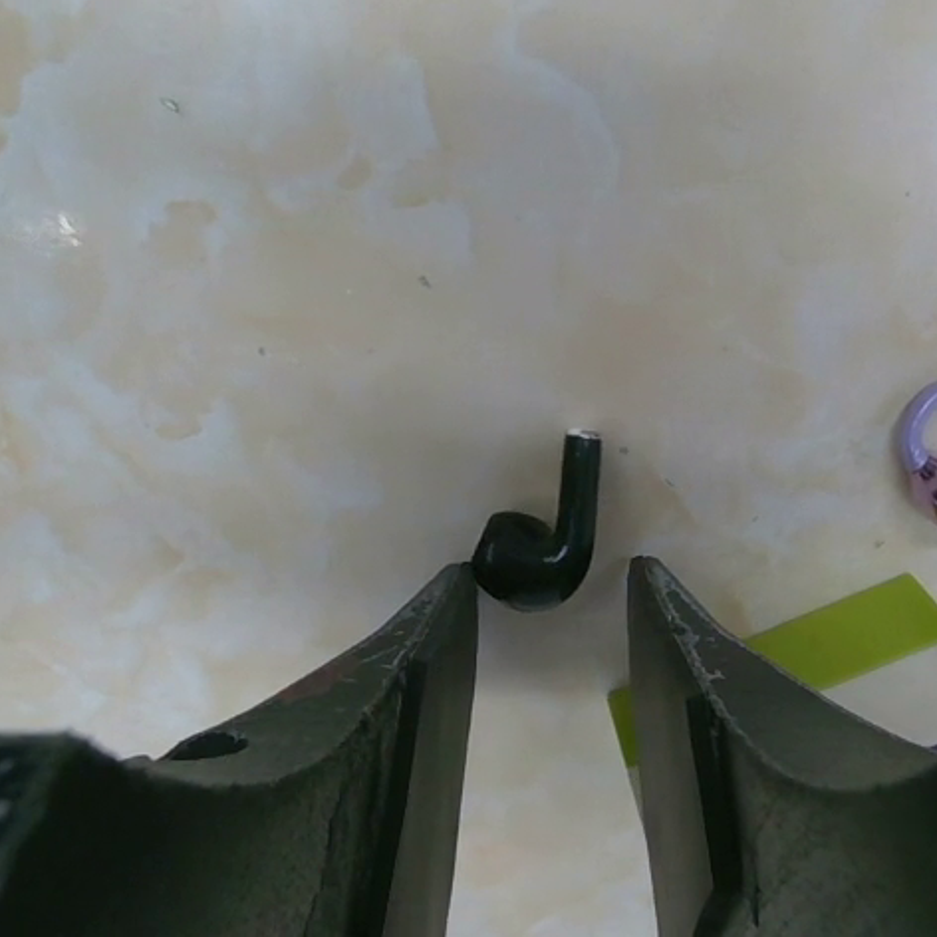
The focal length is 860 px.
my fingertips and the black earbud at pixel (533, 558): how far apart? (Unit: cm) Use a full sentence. The gap from the gripper tips to the black earbud at pixel (533, 558) is around 0.7 cm.
